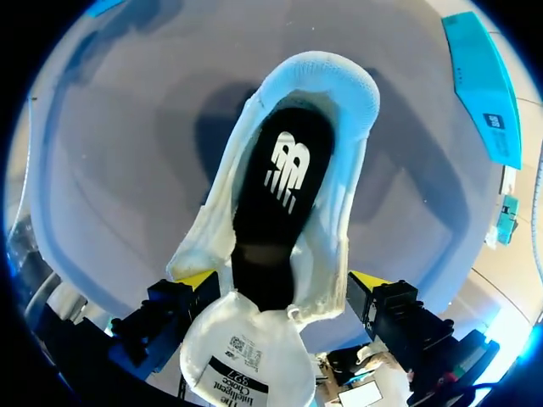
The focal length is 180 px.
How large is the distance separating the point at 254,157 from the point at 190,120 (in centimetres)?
8.3

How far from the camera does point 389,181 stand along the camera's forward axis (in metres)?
0.196

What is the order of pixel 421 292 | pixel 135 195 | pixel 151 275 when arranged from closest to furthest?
pixel 135 195
pixel 151 275
pixel 421 292

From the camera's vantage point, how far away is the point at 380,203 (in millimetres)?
204

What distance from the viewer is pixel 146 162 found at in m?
0.143

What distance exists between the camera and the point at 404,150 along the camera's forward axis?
18.6cm

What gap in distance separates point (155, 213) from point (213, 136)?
0.107 metres

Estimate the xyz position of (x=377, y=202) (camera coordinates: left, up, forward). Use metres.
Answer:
(-0.119, 0.008, 0.203)

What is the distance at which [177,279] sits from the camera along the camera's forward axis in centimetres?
7.9

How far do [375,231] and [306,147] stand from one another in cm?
16.0

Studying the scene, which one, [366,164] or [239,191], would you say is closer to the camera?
[239,191]

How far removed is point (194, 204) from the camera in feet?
0.551

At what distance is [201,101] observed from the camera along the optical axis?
13.6 cm

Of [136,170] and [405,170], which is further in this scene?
[405,170]

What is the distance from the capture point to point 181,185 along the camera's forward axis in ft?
0.522

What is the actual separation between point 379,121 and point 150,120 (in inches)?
9.97

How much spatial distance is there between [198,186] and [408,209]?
275 millimetres

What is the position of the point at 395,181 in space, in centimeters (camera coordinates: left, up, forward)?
(-14.6, 3.5, 19.8)

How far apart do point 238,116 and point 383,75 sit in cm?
18.2

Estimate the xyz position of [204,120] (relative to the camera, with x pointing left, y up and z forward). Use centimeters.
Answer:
(7.5, 8.4, 14.3)

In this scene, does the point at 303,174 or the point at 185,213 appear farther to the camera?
the point at 185,213

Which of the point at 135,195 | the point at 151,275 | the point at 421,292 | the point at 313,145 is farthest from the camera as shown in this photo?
the point at 421,292

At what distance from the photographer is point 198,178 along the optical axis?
161 millimetres
